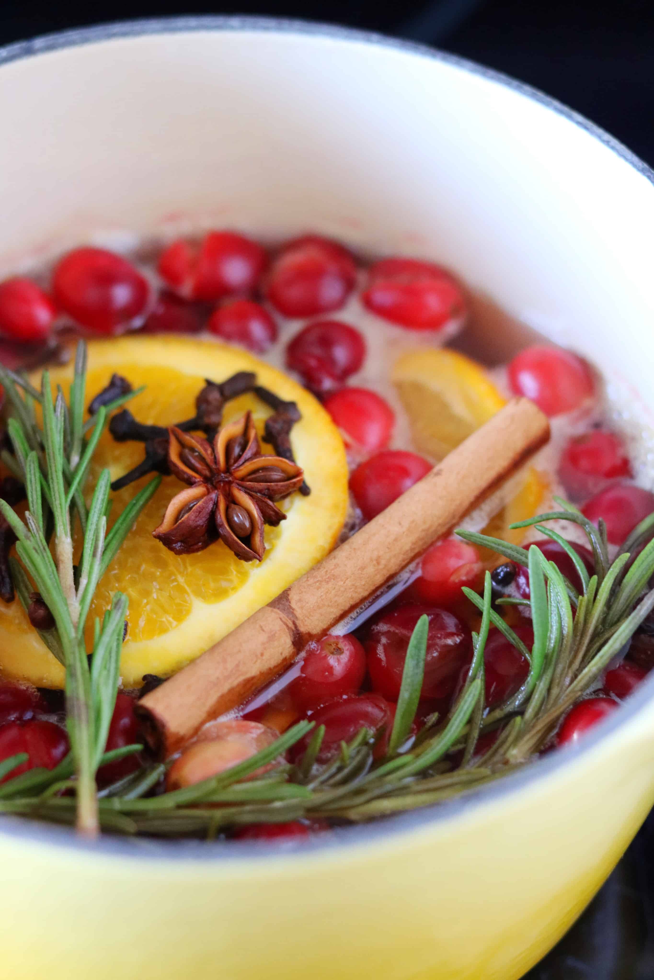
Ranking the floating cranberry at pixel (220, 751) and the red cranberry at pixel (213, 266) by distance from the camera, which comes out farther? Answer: The red cranberry
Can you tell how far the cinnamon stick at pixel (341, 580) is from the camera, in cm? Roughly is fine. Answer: Roughly 22 centimeters
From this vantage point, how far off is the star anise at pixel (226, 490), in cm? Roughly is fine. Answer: Roughly 22 centimeters
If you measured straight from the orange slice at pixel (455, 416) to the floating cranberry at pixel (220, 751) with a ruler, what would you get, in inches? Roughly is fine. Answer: Roughly 3 inches
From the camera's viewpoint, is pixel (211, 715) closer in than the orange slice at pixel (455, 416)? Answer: Yep
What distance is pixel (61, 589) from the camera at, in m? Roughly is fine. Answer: Roughly 0.20 meters
